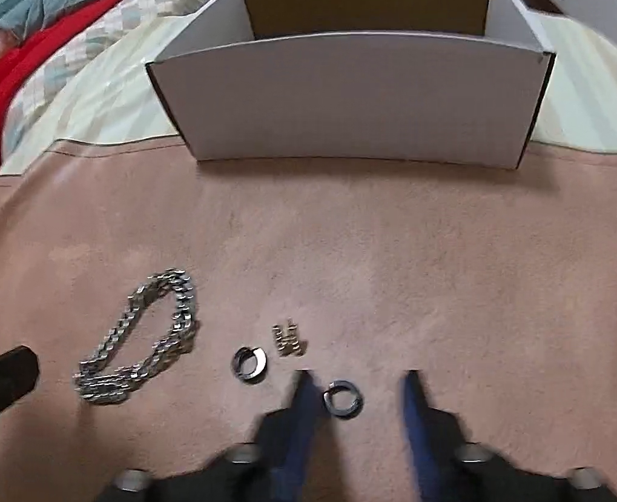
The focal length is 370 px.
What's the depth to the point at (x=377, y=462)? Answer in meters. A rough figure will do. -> 0.11 m
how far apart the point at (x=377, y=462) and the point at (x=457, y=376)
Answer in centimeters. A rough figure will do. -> 4 cm
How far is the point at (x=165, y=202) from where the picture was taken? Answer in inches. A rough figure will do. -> 8 in
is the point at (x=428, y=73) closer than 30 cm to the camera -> Yes
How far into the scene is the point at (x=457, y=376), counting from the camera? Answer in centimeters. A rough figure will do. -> 12 cm
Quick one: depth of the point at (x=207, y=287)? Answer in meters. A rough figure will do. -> 0.16 m
